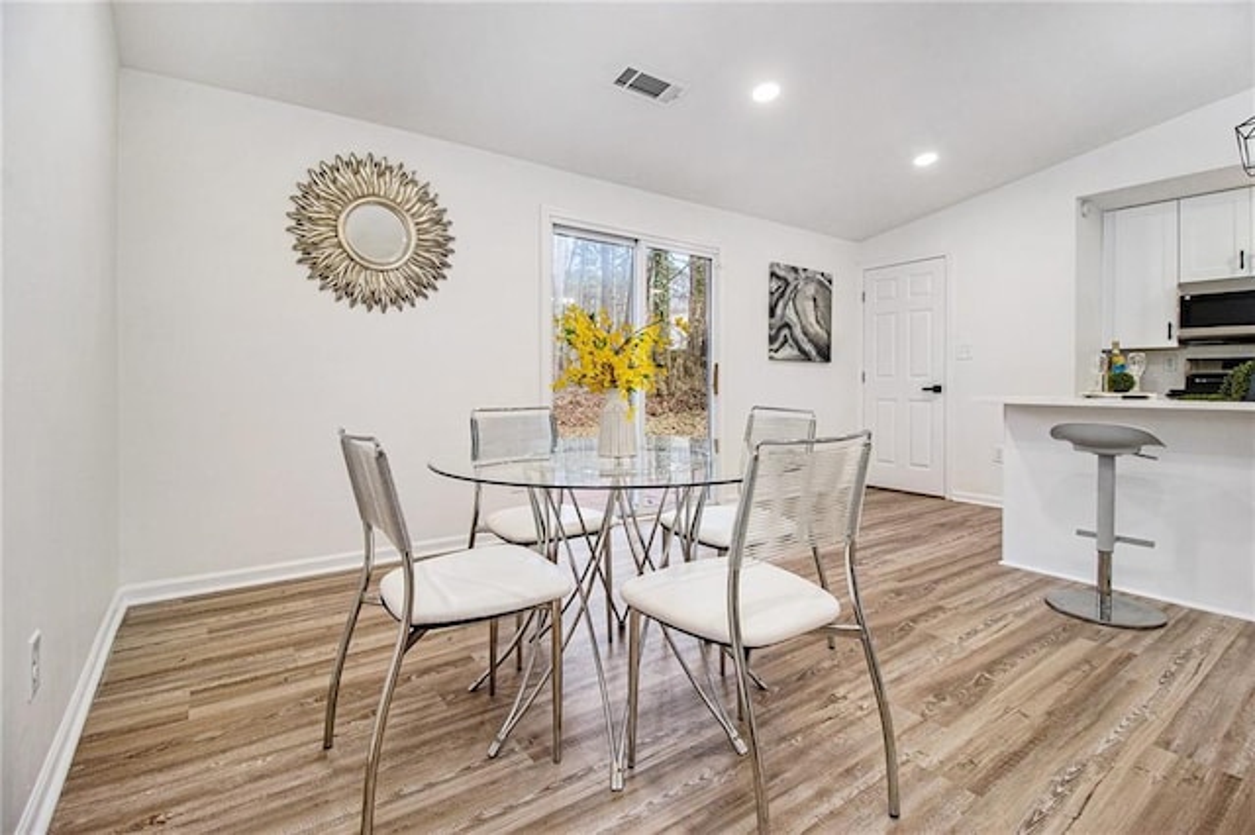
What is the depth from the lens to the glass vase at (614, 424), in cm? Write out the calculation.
Edges: (616, 389), (615, 458)
Real size across the line of sight ≈ 24.2 cm
Size in pixels = √((616 − 615)² + (458 − 389)²) = 69 px
Focal length ≈ 610 px
Distance from the camera = focal length × real size ÷ size in pixels = 610 × 24.2 ÷ 69 = 213.9 cm
